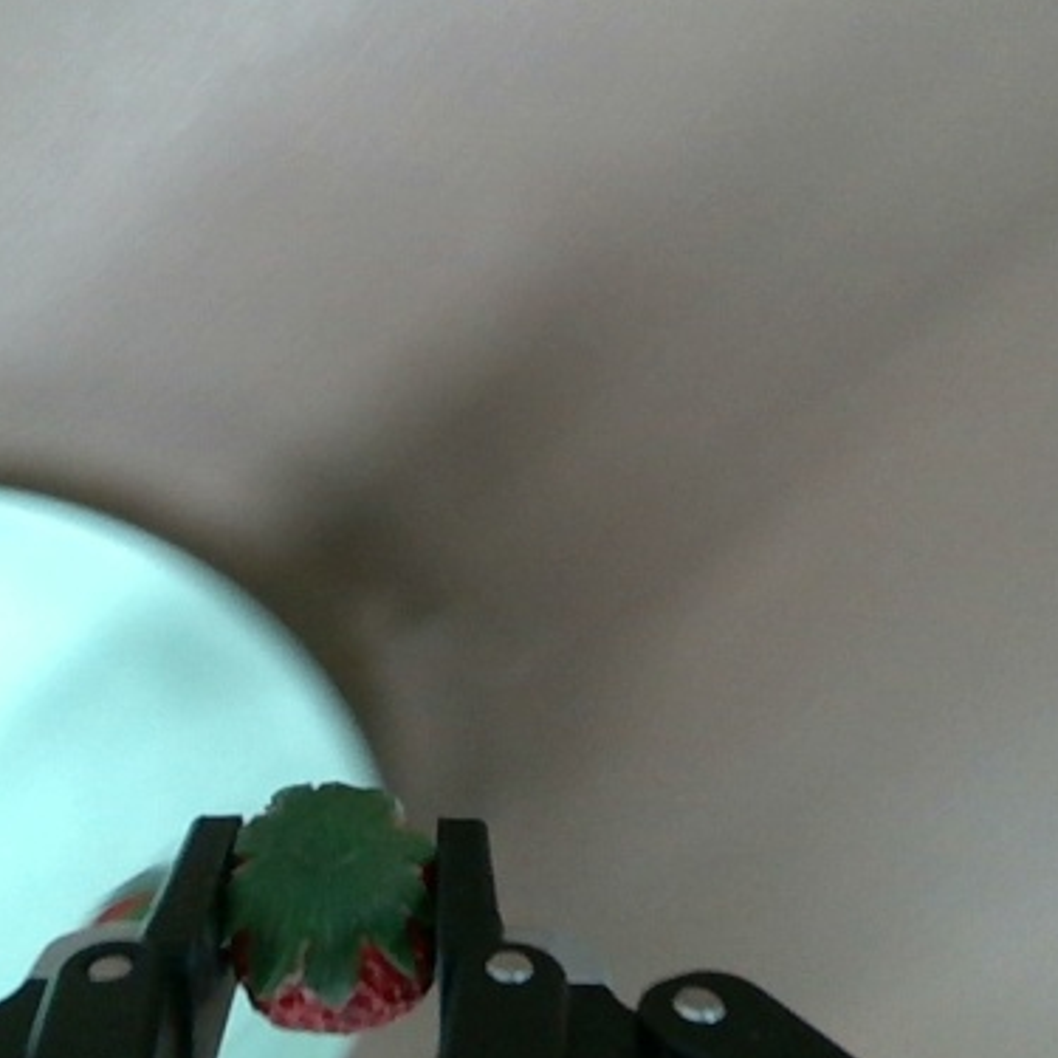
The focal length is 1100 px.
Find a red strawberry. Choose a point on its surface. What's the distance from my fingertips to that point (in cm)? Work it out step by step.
Where the fingertips would meet: at (335, 882), depth ≈ 16.4 cm
Red strawberry: at (328, 901), depth ≈ 13.5 cm
Forward = object depth − fingertip depth = 13.5 − 16.4 = -2.9 cm
Right of the fingertips ≈ 0.1 cm
Down from the fingertips ≈ -0.9 cm
Straight-line distance = √(forward² + right² + down²) = √((-2.9)² + 0.1² + (-0.9)²) = 3.0 cm
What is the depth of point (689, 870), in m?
0.28
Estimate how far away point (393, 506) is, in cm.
24.9
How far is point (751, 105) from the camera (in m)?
0.23
